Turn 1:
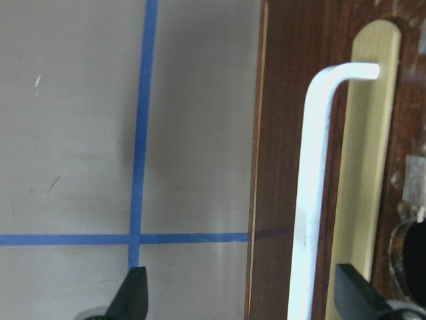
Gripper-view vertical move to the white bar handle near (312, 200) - up
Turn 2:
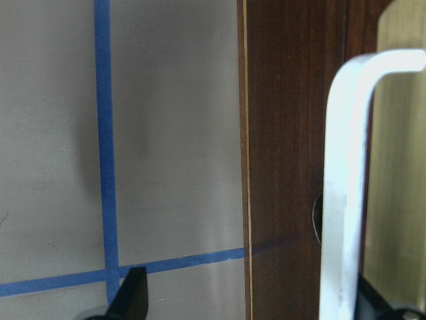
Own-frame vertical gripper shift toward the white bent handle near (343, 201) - up
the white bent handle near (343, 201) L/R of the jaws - right
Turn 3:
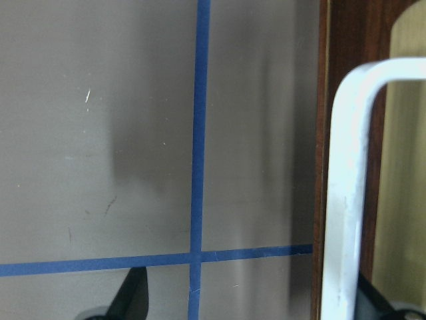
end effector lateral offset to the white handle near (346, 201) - right by 44 millimetres
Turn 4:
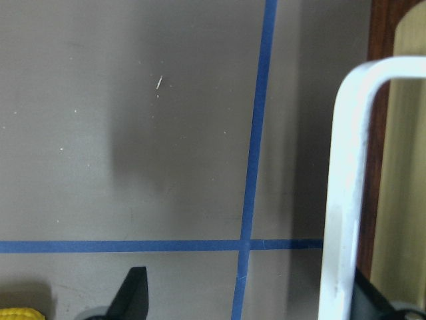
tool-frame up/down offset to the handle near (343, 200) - up by 43 millimetres
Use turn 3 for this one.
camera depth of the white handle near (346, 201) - 132 millimetres
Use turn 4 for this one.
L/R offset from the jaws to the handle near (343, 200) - right by 44 millimetres
